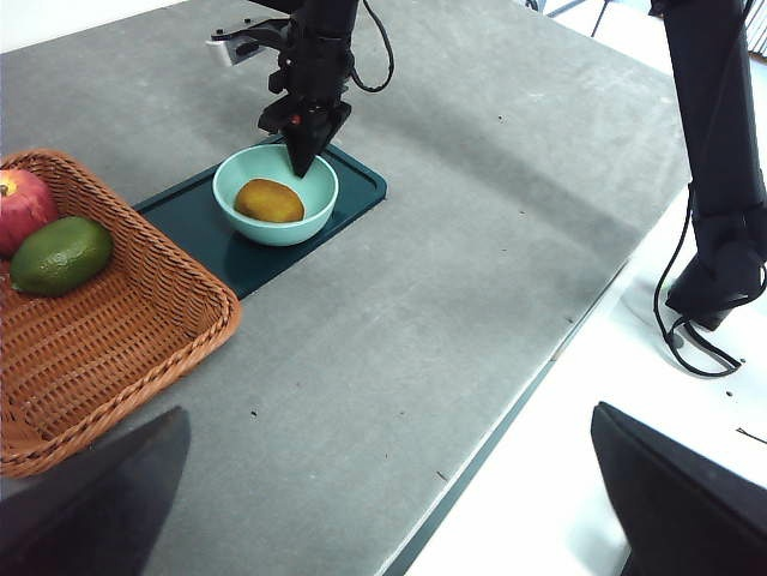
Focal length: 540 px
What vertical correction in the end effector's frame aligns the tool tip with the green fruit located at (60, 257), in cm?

It's 6.2 centimetres down.

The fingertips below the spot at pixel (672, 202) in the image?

Yes.

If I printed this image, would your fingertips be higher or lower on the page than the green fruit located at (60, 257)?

In the image, the fingertips appear lower than the green fruit located at (60, 257).

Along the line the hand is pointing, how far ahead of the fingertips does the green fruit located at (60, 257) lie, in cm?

That'd be 32.5 centimetres.

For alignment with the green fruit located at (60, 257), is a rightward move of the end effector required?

no

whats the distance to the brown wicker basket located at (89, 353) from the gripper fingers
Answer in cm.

My estimate: 40.9 centimetres.

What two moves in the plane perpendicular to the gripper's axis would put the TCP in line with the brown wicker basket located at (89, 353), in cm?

Shift 24.9 centimetres left and 13.5 centimetres down.

